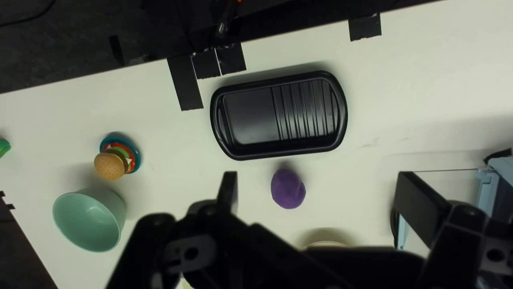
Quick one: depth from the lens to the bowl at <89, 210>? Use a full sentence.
Along the camera's viewing axis, the bowl at <89, 210> is 74.1 cm out.
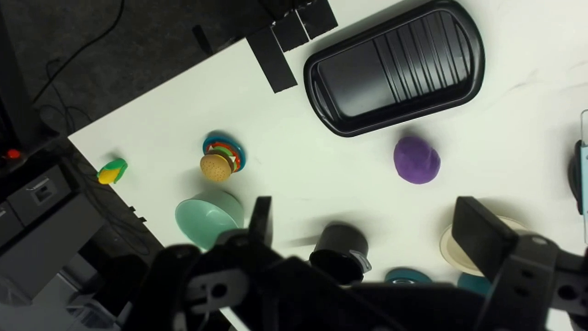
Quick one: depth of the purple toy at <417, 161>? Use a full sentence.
Along the camera's viewing axis, the purple toy at <417, 161> is 54.0 cm out.
